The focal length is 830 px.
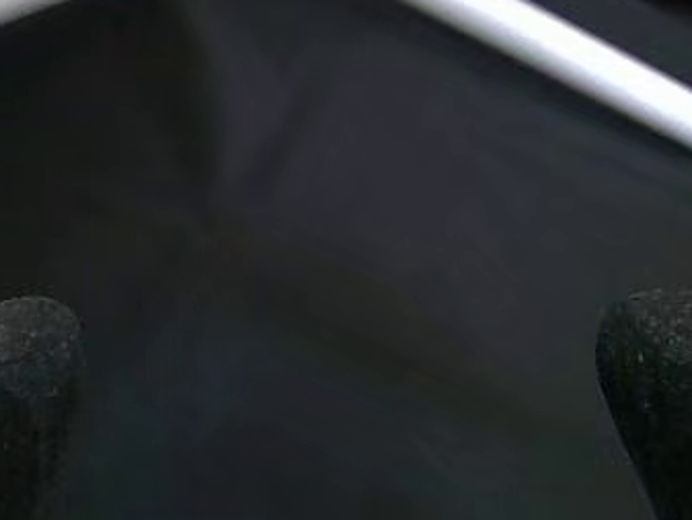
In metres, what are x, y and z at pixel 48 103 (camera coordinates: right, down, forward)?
(-0.105, -0.055, 0.284)

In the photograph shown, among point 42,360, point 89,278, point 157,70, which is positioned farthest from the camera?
point 157,70

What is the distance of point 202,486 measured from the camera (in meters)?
0.196

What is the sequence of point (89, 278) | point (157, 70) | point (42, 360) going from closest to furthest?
point (42, 360)
point (89, 278)
point (157, 70)

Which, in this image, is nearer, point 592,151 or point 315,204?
point 315,204

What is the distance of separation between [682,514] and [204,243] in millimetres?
193

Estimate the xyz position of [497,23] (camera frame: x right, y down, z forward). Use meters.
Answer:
(0.075, -0.117, 0.411)

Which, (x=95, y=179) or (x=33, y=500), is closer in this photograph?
(x=33, y=500)

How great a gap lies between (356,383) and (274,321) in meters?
0.030

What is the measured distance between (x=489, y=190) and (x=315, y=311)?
0.131 m

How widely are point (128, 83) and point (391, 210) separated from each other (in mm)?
113

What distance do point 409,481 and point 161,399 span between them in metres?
0.067

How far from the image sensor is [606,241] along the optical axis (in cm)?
36.5

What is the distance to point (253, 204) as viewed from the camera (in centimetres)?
28.8

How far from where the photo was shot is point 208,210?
275mm

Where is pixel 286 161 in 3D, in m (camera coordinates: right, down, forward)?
(-0.023, -0.038, 0.316)

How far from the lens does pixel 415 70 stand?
41.3cm

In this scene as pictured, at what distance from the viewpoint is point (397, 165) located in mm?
343

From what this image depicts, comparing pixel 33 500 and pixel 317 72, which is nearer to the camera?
pixel 33 500

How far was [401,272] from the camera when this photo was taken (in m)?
0.292

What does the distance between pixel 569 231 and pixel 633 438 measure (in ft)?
0.882

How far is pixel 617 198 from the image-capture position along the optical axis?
39.4cm

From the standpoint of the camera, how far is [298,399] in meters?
0.228
